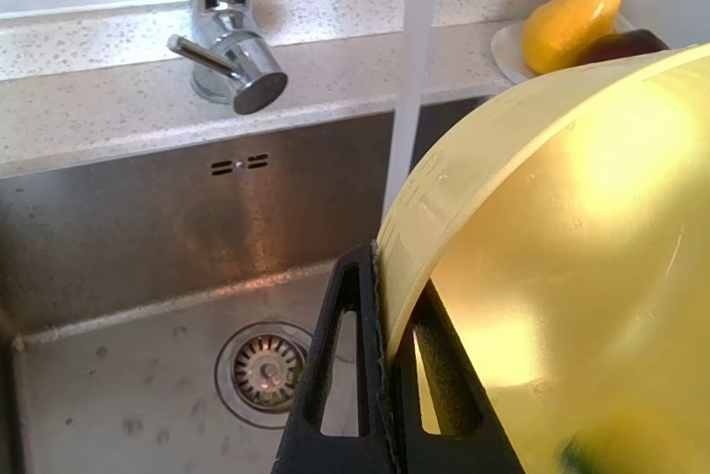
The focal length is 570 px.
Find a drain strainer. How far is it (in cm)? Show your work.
Pixel: (262, 356)
Opposite edges: (242, 418), (274, 322)
Size in pixels = √((274 - 242)² + (418 - 322)²) = 101 px
Physical size ≈ 10.1 cm
Distance = focal length × physical size / size in pixels = 570 × 10.1 / 101 = 57.0 cm
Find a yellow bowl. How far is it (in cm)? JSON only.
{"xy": [631, 218], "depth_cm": 17.7}
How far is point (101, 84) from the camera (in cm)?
44.2
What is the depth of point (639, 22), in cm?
54.1
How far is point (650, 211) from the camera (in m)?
0.175
